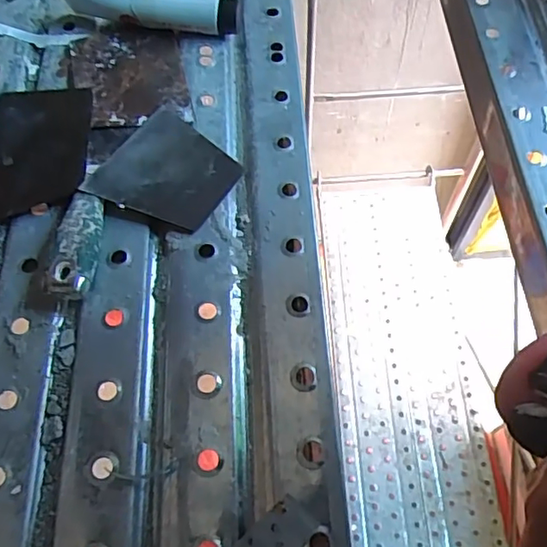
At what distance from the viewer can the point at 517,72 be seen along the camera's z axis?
1.721 ft

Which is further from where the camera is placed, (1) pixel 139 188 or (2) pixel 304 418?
(1) pixel 139 188

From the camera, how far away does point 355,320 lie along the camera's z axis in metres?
1.822

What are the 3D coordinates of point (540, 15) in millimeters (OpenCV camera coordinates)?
(273, -264, 568)

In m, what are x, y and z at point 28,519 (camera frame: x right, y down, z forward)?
(-0.154, 0.155, 0.349)

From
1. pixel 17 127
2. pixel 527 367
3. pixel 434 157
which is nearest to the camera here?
pixel 527 367

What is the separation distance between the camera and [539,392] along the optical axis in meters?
0.363

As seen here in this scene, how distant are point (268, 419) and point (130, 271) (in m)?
0.156

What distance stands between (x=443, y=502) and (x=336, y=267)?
0.811m

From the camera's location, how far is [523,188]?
466mm

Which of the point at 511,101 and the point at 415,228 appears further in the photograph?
the point at 415,228

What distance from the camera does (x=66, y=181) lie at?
0.458 m

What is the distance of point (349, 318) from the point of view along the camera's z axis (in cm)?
183.0

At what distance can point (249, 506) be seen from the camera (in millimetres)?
345

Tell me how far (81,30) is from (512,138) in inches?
16.84

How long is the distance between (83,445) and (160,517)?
7.0 cm

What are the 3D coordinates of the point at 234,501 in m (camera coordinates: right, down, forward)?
(-0.024, 0.142, 0.346)

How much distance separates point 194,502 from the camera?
1.137 ft

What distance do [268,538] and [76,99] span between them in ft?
1.322

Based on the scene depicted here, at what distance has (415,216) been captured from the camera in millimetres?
2039

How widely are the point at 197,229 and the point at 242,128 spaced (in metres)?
0.118

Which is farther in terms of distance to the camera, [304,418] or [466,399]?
[466,399]

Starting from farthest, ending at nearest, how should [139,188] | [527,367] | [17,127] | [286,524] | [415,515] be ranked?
[415,515] > [17,127] > [139,188] > [527,367] > [286,524]
